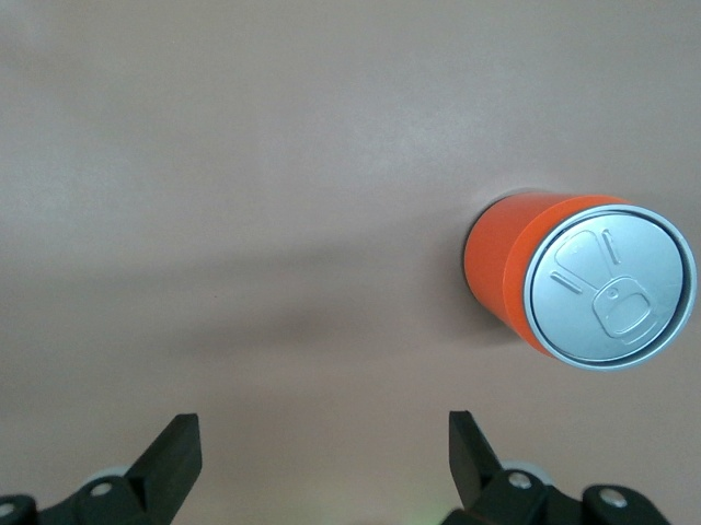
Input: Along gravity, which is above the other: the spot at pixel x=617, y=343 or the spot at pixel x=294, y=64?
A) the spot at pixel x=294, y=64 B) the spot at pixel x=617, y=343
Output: B) the spot at pixel x=617, y=343
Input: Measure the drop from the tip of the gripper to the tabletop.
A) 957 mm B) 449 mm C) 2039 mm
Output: B) 449 mm
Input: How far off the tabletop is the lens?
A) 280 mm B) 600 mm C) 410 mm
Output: B) 600 mm
